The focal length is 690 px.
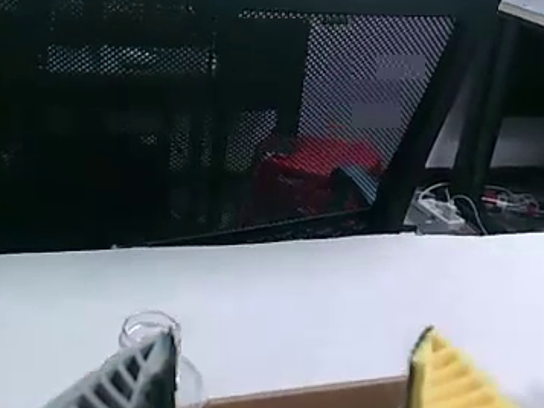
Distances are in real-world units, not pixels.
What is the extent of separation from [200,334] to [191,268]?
52 millimetres

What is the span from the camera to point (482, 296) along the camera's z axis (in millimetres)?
393

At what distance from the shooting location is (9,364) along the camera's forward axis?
0.292 metres

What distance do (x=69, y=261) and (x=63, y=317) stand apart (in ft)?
0.159

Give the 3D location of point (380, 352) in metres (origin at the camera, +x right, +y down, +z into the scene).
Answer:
(0.052, 0.072, 0.344)

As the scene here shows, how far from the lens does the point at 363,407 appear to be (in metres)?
0.273

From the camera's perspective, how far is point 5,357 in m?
0.296

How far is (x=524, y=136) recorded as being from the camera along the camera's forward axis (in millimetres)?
1908

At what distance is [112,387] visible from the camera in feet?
0.340

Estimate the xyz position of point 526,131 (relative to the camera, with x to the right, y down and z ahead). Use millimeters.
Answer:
(672, -192, 1900)

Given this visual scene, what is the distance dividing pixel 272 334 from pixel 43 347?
109mm

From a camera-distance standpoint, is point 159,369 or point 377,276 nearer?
point 159,369

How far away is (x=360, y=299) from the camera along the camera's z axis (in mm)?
376

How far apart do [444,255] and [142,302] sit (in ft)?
0.612

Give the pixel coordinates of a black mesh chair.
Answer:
(200, 95)

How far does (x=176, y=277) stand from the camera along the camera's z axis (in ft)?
1.209
